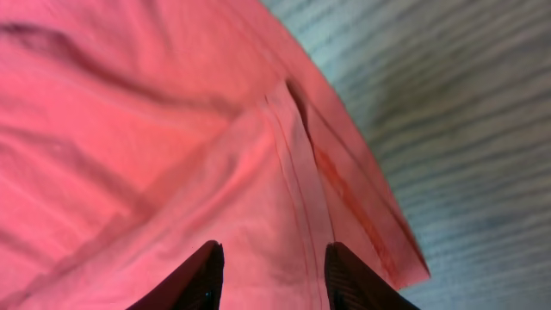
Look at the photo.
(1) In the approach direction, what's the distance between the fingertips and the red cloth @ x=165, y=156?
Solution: About 9.1 cm
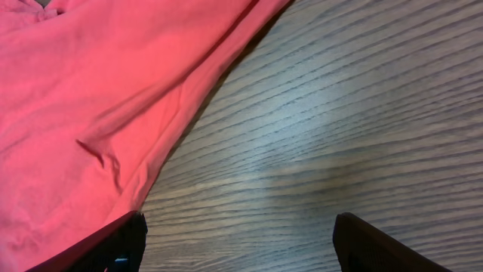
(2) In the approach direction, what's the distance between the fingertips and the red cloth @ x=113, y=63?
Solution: About 19.4 cm
